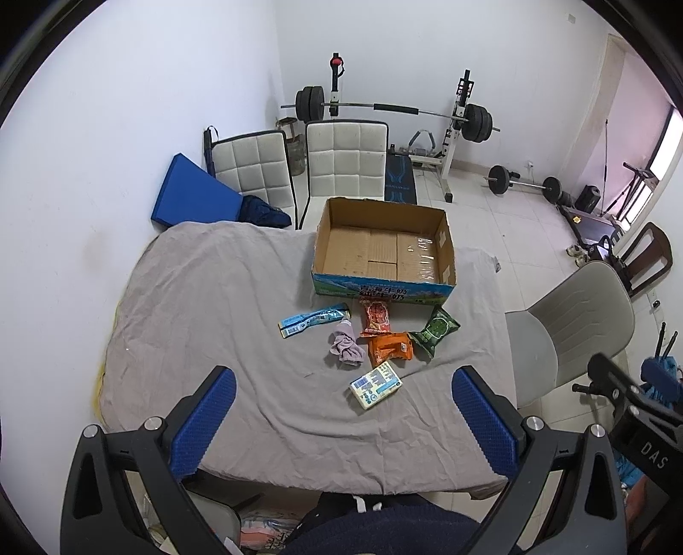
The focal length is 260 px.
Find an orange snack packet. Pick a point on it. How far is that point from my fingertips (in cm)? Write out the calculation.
Where the fingertips would meet: at (343, 356), depth ≈ 13.1 cm
Orange snack packet: at (391, 347), depth ≈ 59.5 cm
Ahead = object depth - fingertip depth = 59.5 - 13.1 = 46.4 cm
Right of the fingertips ≈ 11.1 cm
Down from the fingertips ≈ 10.3 cm
Distance = √(ahead² + right² + down²) = √(46.4² + 11.1² + 10.3²) = 48.8 cm
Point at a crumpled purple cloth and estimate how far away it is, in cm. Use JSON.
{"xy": [346, 344], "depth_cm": 59.8}
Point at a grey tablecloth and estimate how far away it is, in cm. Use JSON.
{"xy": [205, 308], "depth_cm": 65.1}
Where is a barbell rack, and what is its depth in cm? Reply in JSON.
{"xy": [456, 118], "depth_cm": 148.9}
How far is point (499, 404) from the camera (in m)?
0.085
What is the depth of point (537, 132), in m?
1.591
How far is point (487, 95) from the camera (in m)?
1.453
